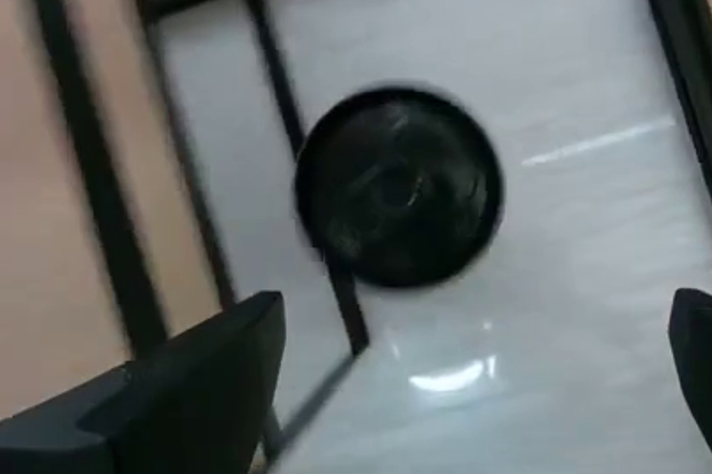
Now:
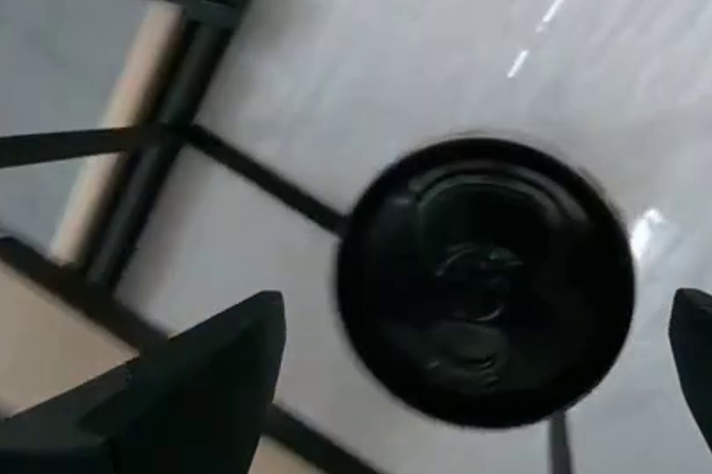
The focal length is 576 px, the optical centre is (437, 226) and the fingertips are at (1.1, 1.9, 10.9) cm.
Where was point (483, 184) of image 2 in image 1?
[443, 133]
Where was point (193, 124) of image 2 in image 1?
out of view
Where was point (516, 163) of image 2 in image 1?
[478, 154]
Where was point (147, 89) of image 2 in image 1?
out of view
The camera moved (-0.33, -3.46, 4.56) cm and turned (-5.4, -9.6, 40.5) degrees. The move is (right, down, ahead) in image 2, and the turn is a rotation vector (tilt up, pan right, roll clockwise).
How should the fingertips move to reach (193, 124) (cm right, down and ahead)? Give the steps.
In image 1: out of view, so can't triangulate
Depth ≈ 29.9 cm
Right of the camera = (x - centre x) × depth / focal length = (193 - 437) × 29.9 / 576 = -12.7 cm
Down from the camera = (y - centre y) × depth / focal length = (124 - 226) × 29.9 / 576 = -5.3 cm
Offset = (right, down, depth) - fingertips = (-12.7, -5.3, 29.9) - (1.1, 1.9, 10.9) = (-13.8, -7.2, 19.0) cm
Would the fingertips close on that exact spot? no
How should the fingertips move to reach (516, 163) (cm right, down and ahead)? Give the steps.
In image 1: (478, 154)
Lens distortion: small
Corrected for the turn = (478, 154) rotated by (5.4, 9.6, -40.5) degrees = (492, 57)
Parallax in y = 57 - 163 = -106 px
Pixels from centre = 57 - 226 = -169 px
Depth = (focal length × move down - pixels from centre × move ahead) / parallax = (576 × (-3.46) - (-169) × 4.56) / (-106) = (-1992.96 - (-770.64)) / (-106) = -1222.32 / (-106) = 11.5 cm
Right of the camera = (x - centre x) × depth / focal length = (516 - 437) × 11.5 / 576 = 1.6 cm
Down from the camera = (y - centre y) × depth / focal length = (163 - 226) × 11.5 / 576 = -1.3 cm
Offset = (right, down, depth) - fingertips = (1.6, -1.3, 11.5) - (1.1, 1.9, 10.9) = (0.5, -3.2, 0.6) cm
Would the fingertips close on that exact spot? no
